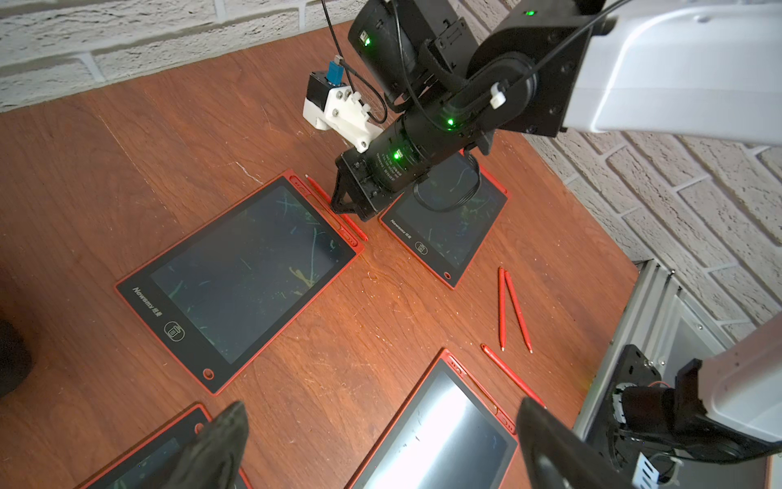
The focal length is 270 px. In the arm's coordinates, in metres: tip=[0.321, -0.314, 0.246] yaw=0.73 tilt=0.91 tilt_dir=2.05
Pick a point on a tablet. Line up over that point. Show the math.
Tablet: pixel (216, 296)
Where the gripper would land: (323, 386)
Offset right in the image ≈ -0.120 m
Offset up in the image ≈ 0.083 m
Image right, in the arm's axes = (cos(yaw), sin(yaw)) = (cos(0.73), sin(0.73)) = (0.745, 0.667)
Image up, in the arm's axes = (-sin(yaw), cos(yaw)) = (-0.667, 0.745)
Move = offset right × image right + offset up × image up = -0.120 × (0.745, 0.667) + 0.083 × (-0.667, 0.745) = (-0.145, -0.018) m
Target = tip + move = (0.321, -0.314) + (-0.145, -0.018) = (0.176, -0.332) m
Distance to move = √((-0.145)² + (-0.018)²) = 0.146 m
Lined up to begin with (within 0.02 m)? 0.146 ≥ 0.02, so no
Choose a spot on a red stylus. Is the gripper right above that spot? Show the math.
Red stylus: pixel (509, 282)
Where the gripper would land: (323, 386)
Offset right in the image ≈ 0.265 m
Offset up in the image ≈ 0.129 m
Image right, in the arm's axes = (cos(yaw), sin(yaw)) = (cos(0.73), sin(0.73)) = (0.745, 0.667)
Image up, in the arm's axes = (-sin(yaw), cos(yaw)) = (-0.667, 0.745)
Move = offset right × image right + offset up × image up = 0.265 × (0.745, 0.667) + 0.129 × (-0.667, 0.745) = (0.111, 0.273) m
Target = tip + move = (0.321, -0.314) + (0.111, 0.273) = (0.432, -0.041) m
Distance to move = √(0.111² + 0.273²) = 0.295 m
Lined up (within 0.02 m)? 0.295 ≥ 0.02, so no
